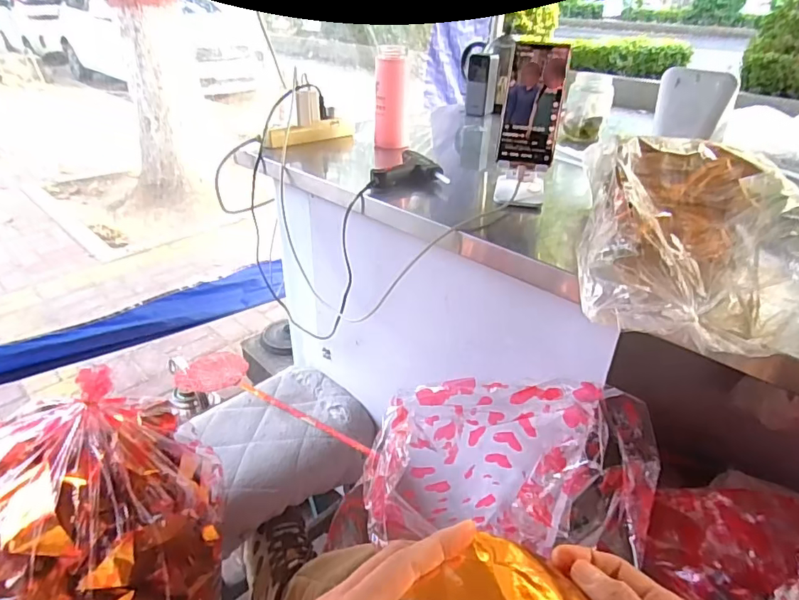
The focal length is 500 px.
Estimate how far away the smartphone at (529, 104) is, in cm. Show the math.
Edges: (540, 41), (516, 167)
Physical size parallel to the image plane: about 16.5 cm
Size in pixels = sqrt((540 - 516)^2 + (167 - 41)^2) = 128 px
Depth = focal length * physical size / size in pixels = 500 * 16.5 / 128 = 64.5 cm
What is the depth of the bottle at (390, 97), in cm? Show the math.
Edges: (391, 46), (389, 149)
Physical size parallel to the image plane: about 17.1 cm
Size in pixels = sqrt((391 - 389)^2 + (149 - 46)^2) = 103 px
Depth = focal length * physical size / size in pixels = 500 * 17.1 / 103 = 83.0 cm
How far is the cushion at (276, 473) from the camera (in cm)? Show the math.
Edges: (221, 514), (376, 424)
Physical size parallel to the image plane: about 31.3 cm
Size in pixels = sqrt((376 - 221)^2 + (514 - 424)^2) = 179 px
Depth = focal length * physical size / size in pixels = 500 * 31.3 / 179 = 87.4 cm
